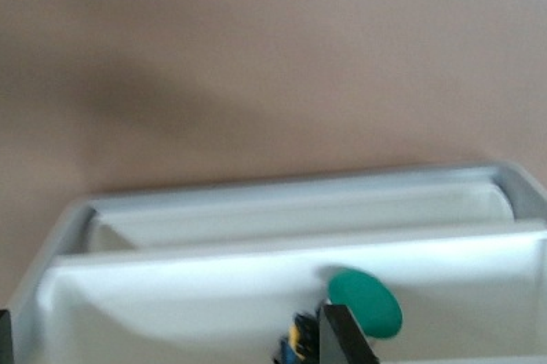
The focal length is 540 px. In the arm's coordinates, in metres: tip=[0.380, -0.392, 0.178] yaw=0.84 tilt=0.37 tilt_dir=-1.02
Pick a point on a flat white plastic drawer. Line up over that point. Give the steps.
Flat white plastic drawer: pixel (307, 299)
Spot straight below the gripper: (217, 91)
Error right in the image ≈ 0.053 m
Error up in the image ≈ -0.076 m
Image right, in the arm's axes = (cos(yaw), sin(yaw)) = (cos(0.84), sin(0.84)) = (0.667, 0.745)
Image up, in the arm's axes = (-sin(yaw), cos(yaw)) = (-0.745, 0.667)
Move = error right × image right + error up × image up = 0.053 × (0.667, 0.745) + (-0.076) × (-0.745, 0.667) = (0.092, -0.011) m
Goal = tip + move = (0.380, -0.392) + (0.092, -0.011) = (0.472, -0.403) m
Length of the move = √(0.092² + (-0.011)²) = 0.093 m
Lined up already (within 0.02 m)? 0.093 ≥ 0.02, so no
